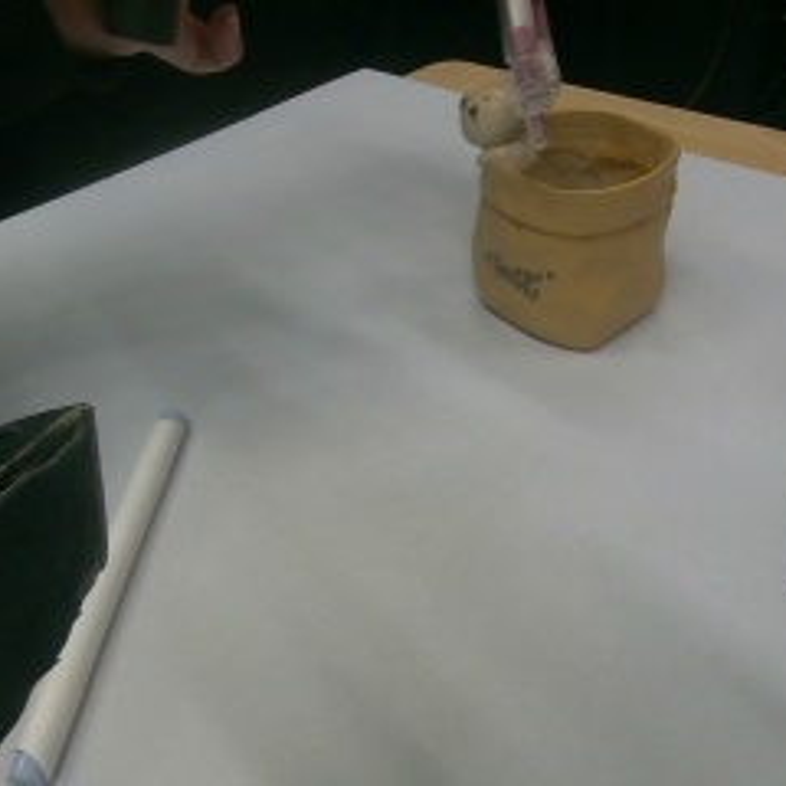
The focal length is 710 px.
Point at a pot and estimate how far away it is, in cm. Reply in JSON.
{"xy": [574, 247], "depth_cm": 27.3}
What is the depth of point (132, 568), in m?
0.26
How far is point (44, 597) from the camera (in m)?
0.07
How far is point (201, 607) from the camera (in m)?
0.24
